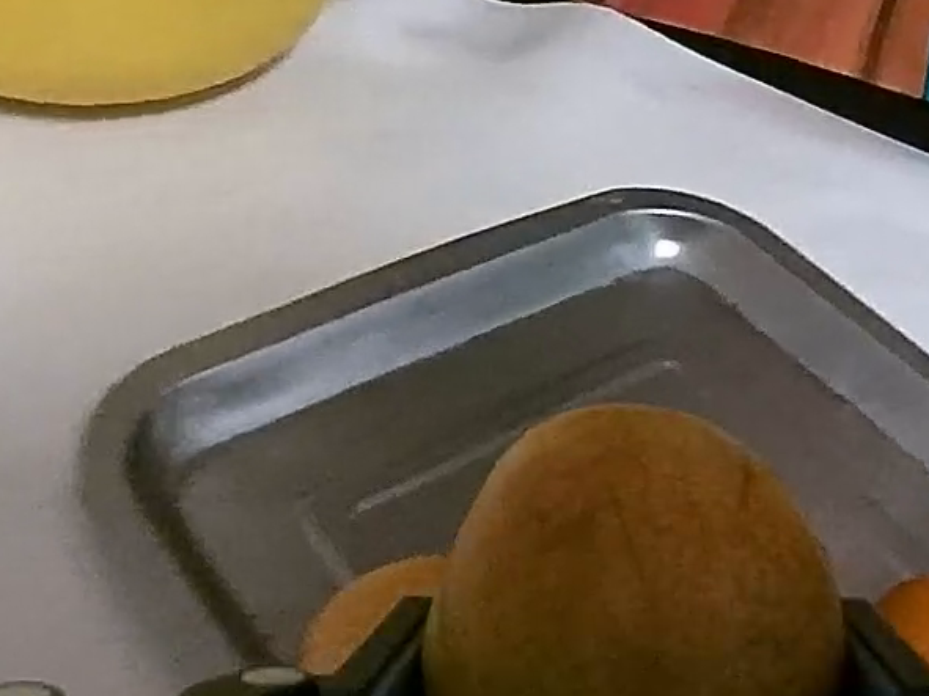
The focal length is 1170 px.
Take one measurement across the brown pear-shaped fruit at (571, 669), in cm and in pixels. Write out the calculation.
Actual size ≈ 4.5 cm
Endpoints: (425, 669), (841, 669)
Size in the image = 841 − 425 = 416 px
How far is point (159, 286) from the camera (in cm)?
29.8
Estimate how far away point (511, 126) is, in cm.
41.0
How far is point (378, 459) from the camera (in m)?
0.266
